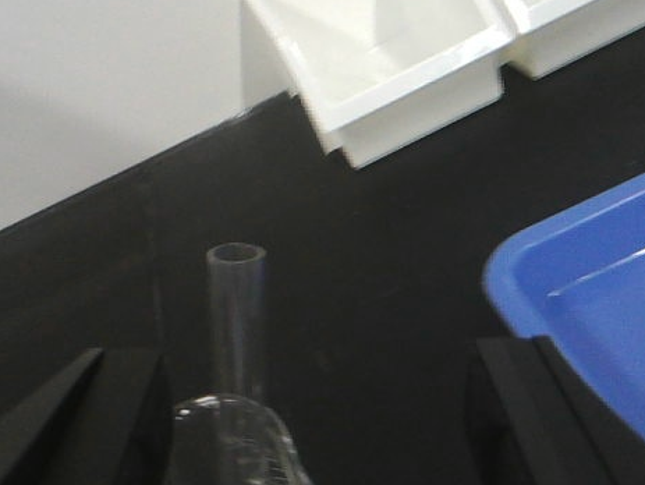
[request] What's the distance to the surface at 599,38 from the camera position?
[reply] About 526 mm
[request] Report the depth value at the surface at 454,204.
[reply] About 470 mm
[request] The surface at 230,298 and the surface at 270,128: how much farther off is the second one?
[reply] About 442 mm
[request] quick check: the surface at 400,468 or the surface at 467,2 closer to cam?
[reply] The surface at 400,468
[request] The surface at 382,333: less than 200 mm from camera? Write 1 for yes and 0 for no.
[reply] 0
